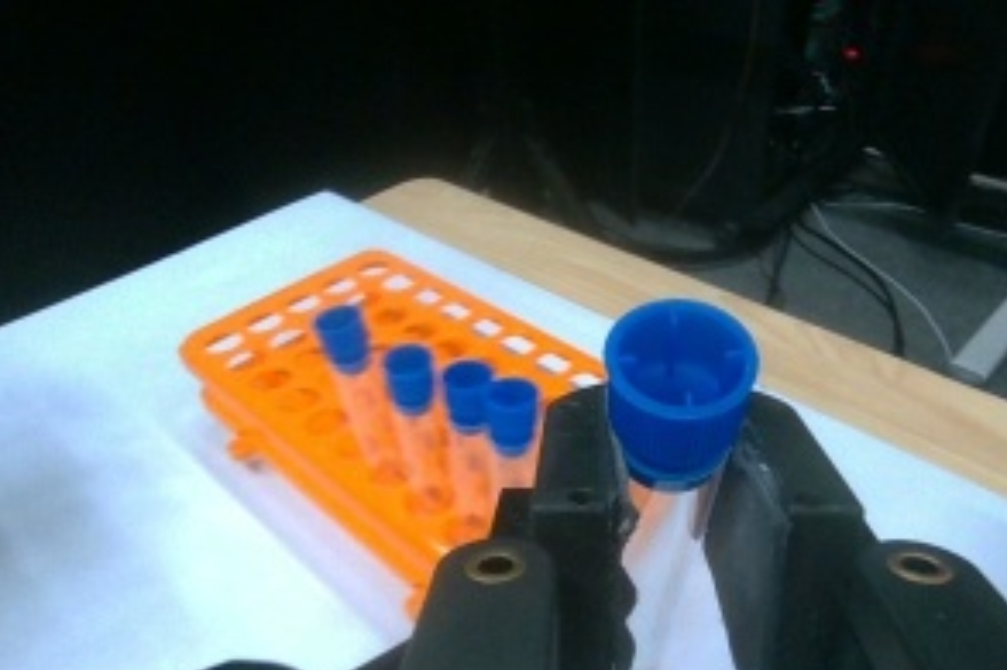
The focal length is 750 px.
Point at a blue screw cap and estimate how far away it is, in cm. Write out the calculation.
Pixel: (678, 355)
Endpoints: (682, 300), (682, 489)
Size in pixels = 489 − 300 = 189 px
Real size ≈ 2.0 cm
Depth = focal length × real size ÷ size in pixels = 750 × 2.0 ÷ 189 = 7.9 cm
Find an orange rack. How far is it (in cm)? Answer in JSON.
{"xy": [256, 359], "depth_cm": 35.0}
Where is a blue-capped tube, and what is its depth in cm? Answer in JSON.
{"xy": [341, 328], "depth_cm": 23.7}
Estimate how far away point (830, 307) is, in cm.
159.1
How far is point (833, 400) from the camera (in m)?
0.422
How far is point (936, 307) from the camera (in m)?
1.577
